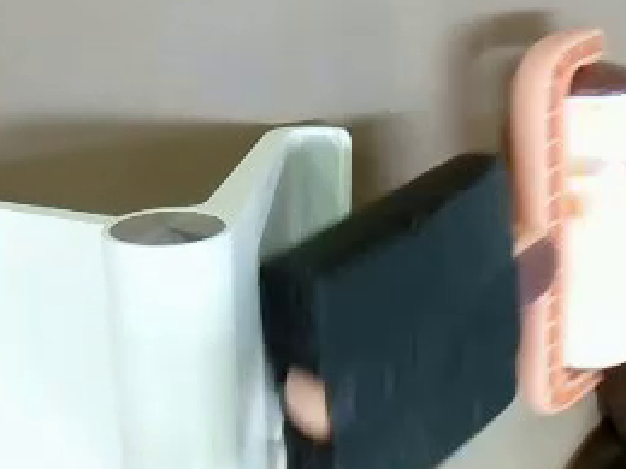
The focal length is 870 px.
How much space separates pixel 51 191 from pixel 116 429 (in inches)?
3.08

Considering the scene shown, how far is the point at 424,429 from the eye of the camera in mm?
214

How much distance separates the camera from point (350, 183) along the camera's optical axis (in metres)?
0.275

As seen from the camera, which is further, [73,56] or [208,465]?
[73,56]

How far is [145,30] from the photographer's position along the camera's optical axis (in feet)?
0.779

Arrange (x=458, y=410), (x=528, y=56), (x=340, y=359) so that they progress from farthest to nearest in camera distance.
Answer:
(x=528, y=56), (x=458, y=410), (x=340, y=359)

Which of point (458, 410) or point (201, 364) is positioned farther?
point (458, 410)

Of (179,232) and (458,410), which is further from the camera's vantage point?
(458,410)

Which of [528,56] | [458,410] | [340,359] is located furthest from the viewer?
[528,56]

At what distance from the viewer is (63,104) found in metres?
0.232

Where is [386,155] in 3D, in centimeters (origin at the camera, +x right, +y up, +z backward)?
(2.4, 2.7, -28.7)

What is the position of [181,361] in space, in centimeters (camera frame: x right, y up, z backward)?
(-2.5, -2.5, -16.5)

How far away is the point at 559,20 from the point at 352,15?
0.088 m

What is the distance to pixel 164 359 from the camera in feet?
0.541

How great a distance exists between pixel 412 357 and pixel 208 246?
0.225 feet

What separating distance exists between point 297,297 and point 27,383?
0.246 feet

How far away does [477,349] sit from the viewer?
0.751 ft

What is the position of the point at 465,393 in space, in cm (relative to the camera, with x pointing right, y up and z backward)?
(4.1, -4.2, -22.6)

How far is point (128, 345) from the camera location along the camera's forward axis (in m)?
0.166

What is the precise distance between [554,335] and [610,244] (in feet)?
0.121

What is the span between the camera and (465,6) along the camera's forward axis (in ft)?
0.937

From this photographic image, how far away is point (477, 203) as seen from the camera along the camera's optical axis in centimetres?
22.1

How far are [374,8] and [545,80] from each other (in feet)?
0.189
